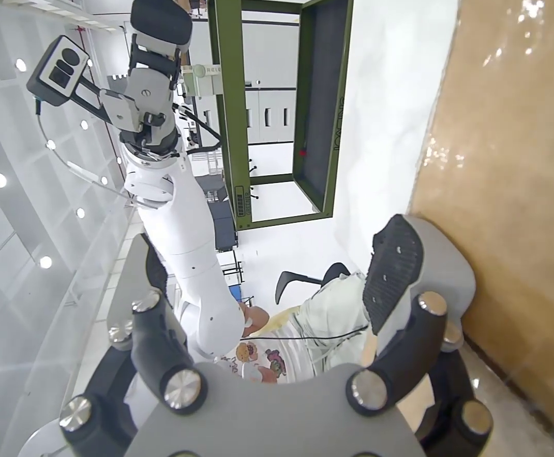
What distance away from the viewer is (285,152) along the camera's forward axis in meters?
2.251

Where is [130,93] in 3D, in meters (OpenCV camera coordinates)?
(-0.149, -0.135, 0.242)

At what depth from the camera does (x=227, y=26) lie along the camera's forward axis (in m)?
0.484

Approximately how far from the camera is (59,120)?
15.533 ft

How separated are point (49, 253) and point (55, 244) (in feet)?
0.614

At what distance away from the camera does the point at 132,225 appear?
6.559 meters

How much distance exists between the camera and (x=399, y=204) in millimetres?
343

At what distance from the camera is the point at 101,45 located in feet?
17.892

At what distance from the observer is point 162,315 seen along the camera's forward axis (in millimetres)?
83

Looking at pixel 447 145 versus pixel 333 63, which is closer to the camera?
pixel 447 145

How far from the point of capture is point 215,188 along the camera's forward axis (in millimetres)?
5513

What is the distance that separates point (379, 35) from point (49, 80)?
0.384 meters

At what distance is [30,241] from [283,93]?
4.939 meters

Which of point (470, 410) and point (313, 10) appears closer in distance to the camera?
point (470, 410)

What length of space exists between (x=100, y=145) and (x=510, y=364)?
7.577 meters

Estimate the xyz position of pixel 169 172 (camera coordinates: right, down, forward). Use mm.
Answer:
(-159, -81, 360)

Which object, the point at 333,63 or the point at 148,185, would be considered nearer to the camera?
the point at 148,185
